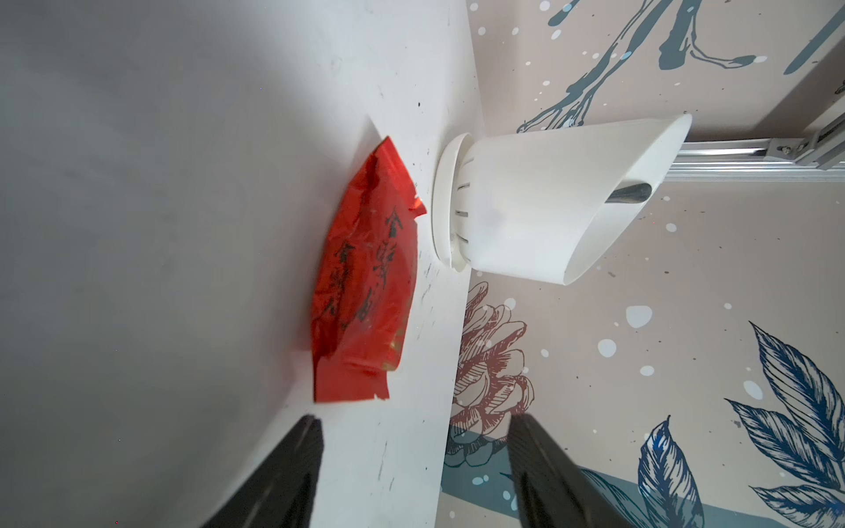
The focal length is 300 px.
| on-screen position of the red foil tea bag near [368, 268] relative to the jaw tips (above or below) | above |
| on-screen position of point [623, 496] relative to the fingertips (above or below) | below |
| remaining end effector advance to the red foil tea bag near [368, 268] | 3.6 centimeters |
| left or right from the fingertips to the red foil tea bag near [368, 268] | left |
